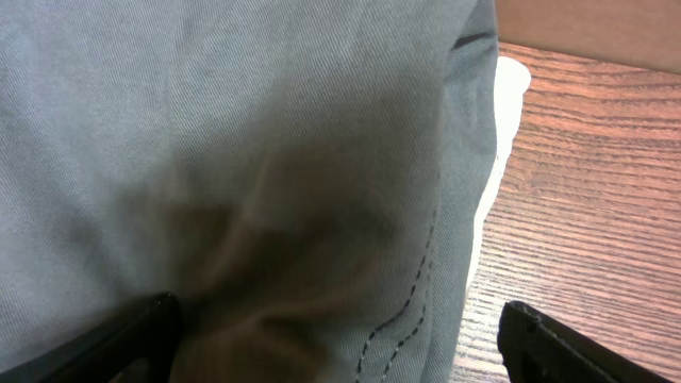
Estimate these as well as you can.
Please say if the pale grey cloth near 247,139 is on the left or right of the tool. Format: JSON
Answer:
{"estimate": "left"}
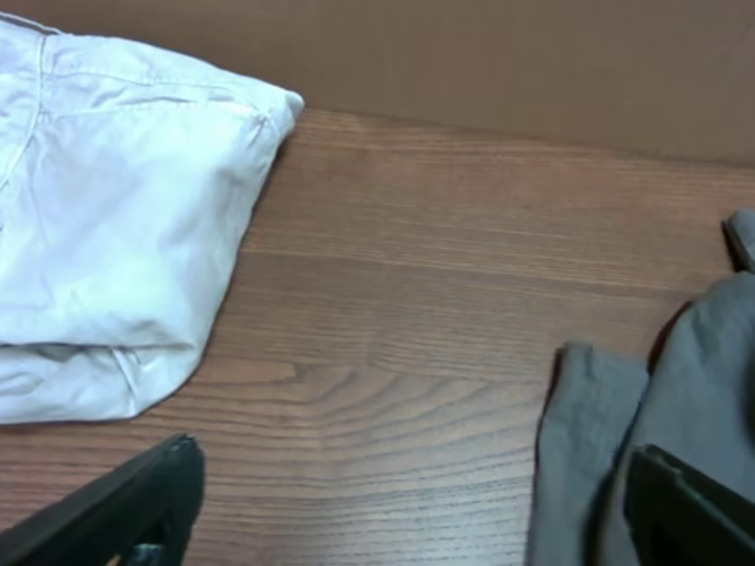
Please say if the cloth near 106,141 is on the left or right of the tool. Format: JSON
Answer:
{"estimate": "left"}
